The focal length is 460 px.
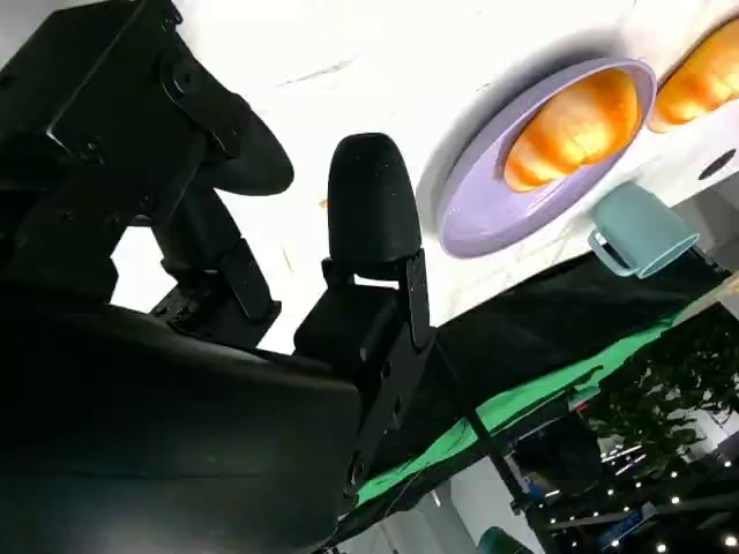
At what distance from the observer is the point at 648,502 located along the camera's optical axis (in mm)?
5343

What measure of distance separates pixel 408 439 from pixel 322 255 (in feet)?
2.274

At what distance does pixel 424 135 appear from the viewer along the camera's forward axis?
28.9 centimetres

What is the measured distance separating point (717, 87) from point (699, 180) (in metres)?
0.384

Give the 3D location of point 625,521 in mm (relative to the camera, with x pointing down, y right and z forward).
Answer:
(2899, 3071, 5391)

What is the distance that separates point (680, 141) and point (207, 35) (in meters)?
0.537

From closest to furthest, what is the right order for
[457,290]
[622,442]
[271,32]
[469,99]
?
[271,32]
[469,99]
[457,290]
[622,442]

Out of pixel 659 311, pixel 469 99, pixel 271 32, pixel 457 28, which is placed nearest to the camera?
pixel 271 32

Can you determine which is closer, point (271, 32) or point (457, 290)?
point (271, 32)

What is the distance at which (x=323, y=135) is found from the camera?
0.249 metres

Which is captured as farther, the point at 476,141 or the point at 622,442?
the point at 622,442

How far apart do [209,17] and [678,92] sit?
37.9cm

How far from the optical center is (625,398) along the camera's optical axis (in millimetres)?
3922

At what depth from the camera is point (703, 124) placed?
1.649ft

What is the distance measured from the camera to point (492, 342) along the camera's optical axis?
0.993 metres

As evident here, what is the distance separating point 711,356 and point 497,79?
4.351 meters

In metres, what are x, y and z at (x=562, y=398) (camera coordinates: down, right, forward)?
(0.368, 0.601, 1.405)

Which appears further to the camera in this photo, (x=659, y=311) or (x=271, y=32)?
(x=659, y=311)

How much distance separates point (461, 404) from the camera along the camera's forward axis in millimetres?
918

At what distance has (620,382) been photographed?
3969 millimetres

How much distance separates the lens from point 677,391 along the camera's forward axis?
378.5 centimetres

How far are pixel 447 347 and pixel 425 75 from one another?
31.41 inches

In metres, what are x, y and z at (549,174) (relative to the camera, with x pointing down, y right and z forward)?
(-0.078, 0.131, 0.331)
